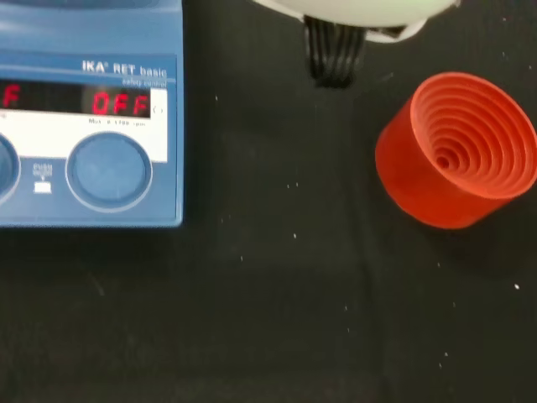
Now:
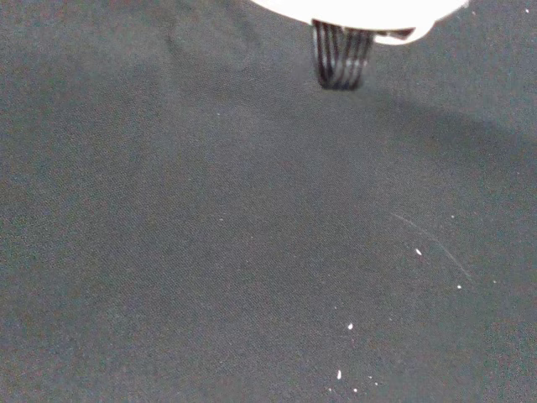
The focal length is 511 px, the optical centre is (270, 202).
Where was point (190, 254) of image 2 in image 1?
out of view
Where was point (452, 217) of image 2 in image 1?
out of view
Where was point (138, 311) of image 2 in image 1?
out of view
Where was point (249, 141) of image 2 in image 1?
out of view
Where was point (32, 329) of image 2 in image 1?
out of view
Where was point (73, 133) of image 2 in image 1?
out of view
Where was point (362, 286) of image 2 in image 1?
out of view
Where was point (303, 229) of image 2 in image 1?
out of view
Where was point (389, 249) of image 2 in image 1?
out of view
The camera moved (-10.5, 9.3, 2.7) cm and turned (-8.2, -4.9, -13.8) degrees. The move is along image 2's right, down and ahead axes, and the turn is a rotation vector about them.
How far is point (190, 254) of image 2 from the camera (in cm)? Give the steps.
In image 1: out of view, so can't triangulate
Depth by eye ≈ 21.1 cm
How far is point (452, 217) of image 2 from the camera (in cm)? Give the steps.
In image 1: out of view, so can't triangulate
Depth by eye ≈ 24.9 cm
